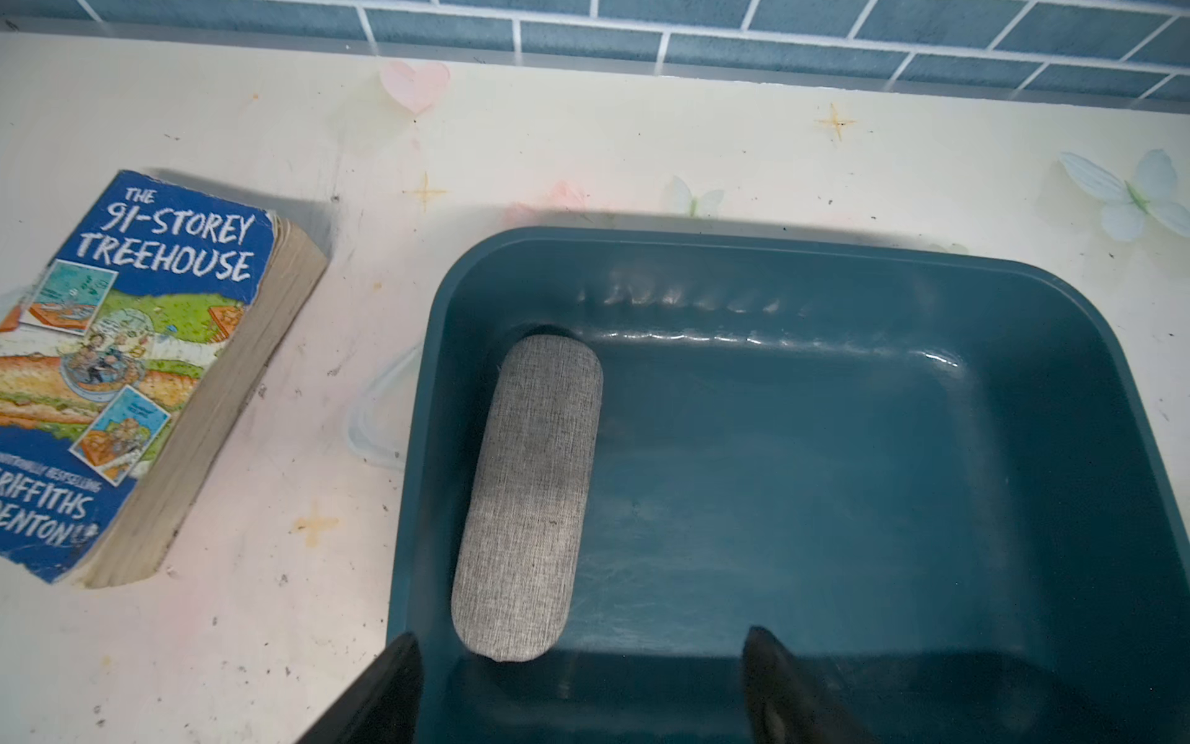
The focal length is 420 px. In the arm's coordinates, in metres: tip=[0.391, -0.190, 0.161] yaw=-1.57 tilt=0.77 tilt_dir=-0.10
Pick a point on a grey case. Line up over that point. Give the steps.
Grey case: pixel (518, 551)
Where the gripper would land: (561, 580)
Error right in the picture ~ -0.021 m
Error up in the picture ~ 0.013 m
Picture right, in the arm's axes = (cos(yaw), sin(yaw)) = (cos(-1.57), sin(-1.57)) = (0.001, -1.000)
Picture up, in the arm's axes = (-sin(yaw), cos(yaw)) = (1.000, 0.001)
Move = error right * picture right + error up * picture up = -0.021 * (0.001, -1.000) + 0.013 * (1.000, 0.001) = (0.013, 0.021) m
Target = tip + move = (0.391, -0.190) + (0.013, 0.021) = (0.404, -0.169) m
Distance to move = sqrt(0.013**2 + 0.021**2) = 0.025 m
Lined up to begin with (within 0.02 m)? 0.025 >= 0.02, so no
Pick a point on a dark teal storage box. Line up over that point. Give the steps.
Dark teal storage box: pixel (877, 476)
Where the gripper would land: (561, 580)
Error right in the picture ~ 0.195 m
Error up in the picture ~ 0.051 m
Picture right, in the arm's axes = (cos(yaw), sin(yaw)) = (cos(-1.57), sin(-1.57)) = (0.001, -1.000)
Picture up, in the arm's axes = (-sin(yaw), cos(yaw)) = (1.000, 0.001)
Move = error right * picture right + error up * picture up = 0.195 * (0.001, -1.000) + 0.051 * (1.000, 0.001) = (0.051, -0.195) m
Target = tip + move = (0.391, -0.190) + (0.051, -0.195) = (0.442, -0.385) m
Distance to move = sqrt(0.051**2 + (-0.195)**2) = 0.202 m
Lined up to begin with (within 0.02 m)? 0.202 >= 0.02, so no
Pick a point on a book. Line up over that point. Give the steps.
Book: pixel (150, 321)
Where the gripper would land: (561, 580)
Error right in the picture ~ -0.228 m
Error up in the picture ~ 0.126 m
Picture right, in the arm's axes = (cos(yaw), sin(yaw)) = (cos(-1.57), sin(-1.57)) = (0.001, -1.000)
Picture up, in the arm's axes = (-sin(yaw), cos(yaw)) = (1.000, 0.001)
Move = error right * picture right + error up * picture up = -0.228 * (0.001, -1.000) + 0.126 * (1.000, 0.001) = (0.126, 0.228) m
Target = tip + move = (0.391, -0.190) + (0.126, 0.228) = (0.517, 0.038) m
Distance to move = sqrt(0.126**2 + 0.228**2) = 0.260 m
Lined up to begin with (within 0.02 m)? 0.260 >= 0.02, so no
